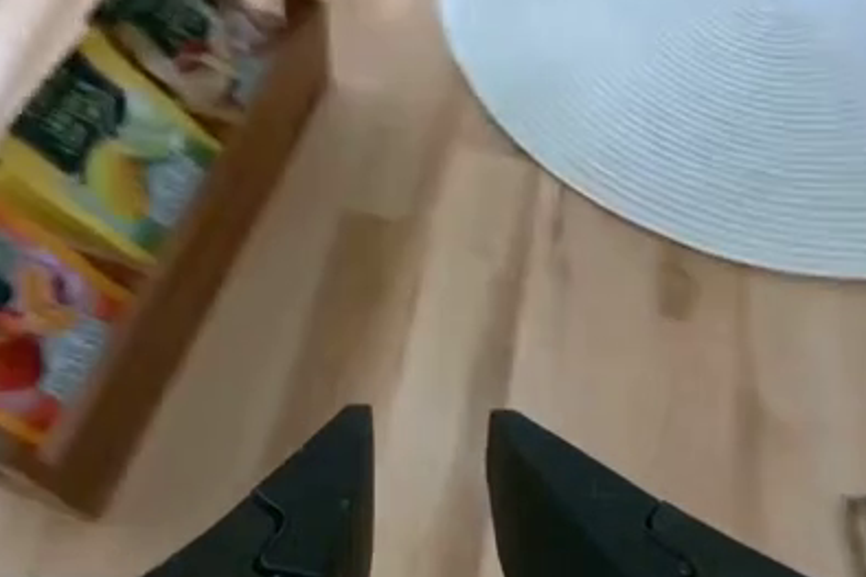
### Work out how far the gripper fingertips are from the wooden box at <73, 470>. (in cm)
The distance from the fingertips to the wooden box at <73, 470> is 17.0 cm.

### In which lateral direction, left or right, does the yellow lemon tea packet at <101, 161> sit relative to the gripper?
Relative to my fingers, the yellow lemon tea packet at <101, 161> is on my left.

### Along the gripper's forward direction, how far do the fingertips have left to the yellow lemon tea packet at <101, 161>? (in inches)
In the gripper's forward direction, the gap from the tips to the yellow lemon tea packet at <101, 161> measures 6.7 in.

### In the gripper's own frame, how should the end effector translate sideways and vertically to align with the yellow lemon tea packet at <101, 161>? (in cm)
The in-plane displacement from the gripper axis to the yellow lemon tea packet at <101, 161> amounts to 11.3 cm to the left and 2.2 cm up.

